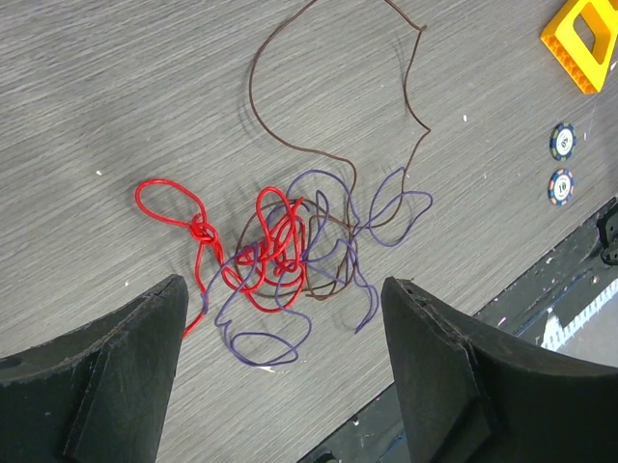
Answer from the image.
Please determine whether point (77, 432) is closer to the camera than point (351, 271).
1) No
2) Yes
2
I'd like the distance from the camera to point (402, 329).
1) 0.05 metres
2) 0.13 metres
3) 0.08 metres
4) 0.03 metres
2
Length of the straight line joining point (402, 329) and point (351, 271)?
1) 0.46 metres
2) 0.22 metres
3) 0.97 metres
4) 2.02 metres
2
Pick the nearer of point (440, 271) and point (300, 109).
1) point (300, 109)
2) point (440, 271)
1
